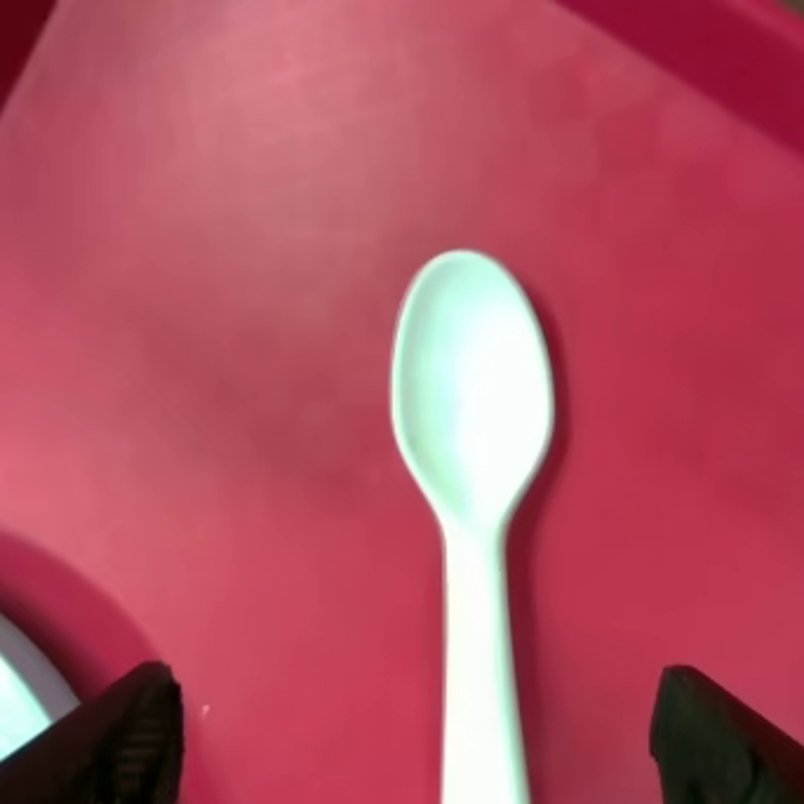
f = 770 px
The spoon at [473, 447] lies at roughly 16 centimetres from the camera.
